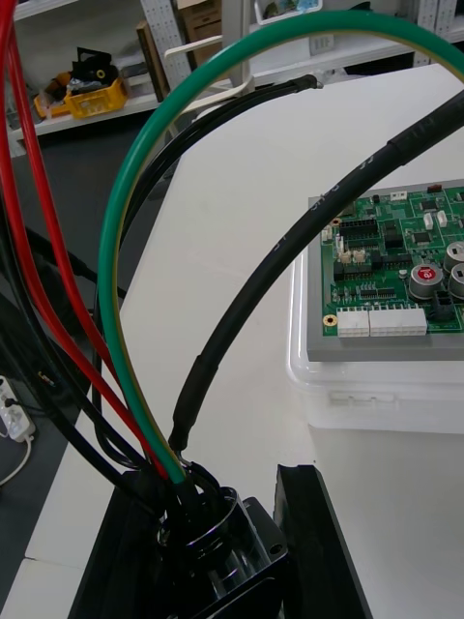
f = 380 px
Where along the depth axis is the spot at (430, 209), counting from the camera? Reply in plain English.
About 28.3 cm.
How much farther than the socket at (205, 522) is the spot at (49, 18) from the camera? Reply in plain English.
Looks like 230.2 cm.
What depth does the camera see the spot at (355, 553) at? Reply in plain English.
It's 28.2 cm away.
